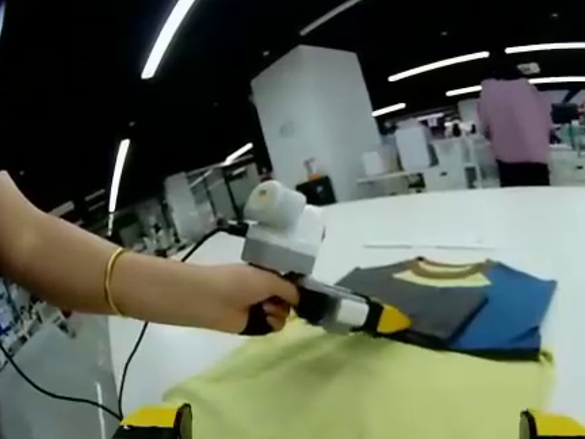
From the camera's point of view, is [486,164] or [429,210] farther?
[486,164]

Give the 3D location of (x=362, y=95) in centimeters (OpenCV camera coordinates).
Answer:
(83.4, -168.7, 351.4)

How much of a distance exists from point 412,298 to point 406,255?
0.186 meters

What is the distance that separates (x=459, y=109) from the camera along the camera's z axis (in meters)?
4.774

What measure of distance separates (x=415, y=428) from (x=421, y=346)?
0.333 feet

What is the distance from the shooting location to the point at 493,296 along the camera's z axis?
0.266m

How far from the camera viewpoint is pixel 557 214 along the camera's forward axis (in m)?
0.445

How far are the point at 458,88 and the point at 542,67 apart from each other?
77.30 inches

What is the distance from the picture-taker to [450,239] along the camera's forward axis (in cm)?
51.1

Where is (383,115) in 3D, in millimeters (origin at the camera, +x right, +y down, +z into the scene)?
(1671, -2099, 5203)

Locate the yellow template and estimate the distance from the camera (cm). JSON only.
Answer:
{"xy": [374, 431], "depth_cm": 16.4}

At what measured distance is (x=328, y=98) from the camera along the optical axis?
3.154m

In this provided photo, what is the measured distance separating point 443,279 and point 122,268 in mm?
382

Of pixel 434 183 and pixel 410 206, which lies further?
pixel 434 183

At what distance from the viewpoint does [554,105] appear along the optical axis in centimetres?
341.7

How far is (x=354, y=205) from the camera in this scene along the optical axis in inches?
50.19

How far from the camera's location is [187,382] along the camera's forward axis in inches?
12.23
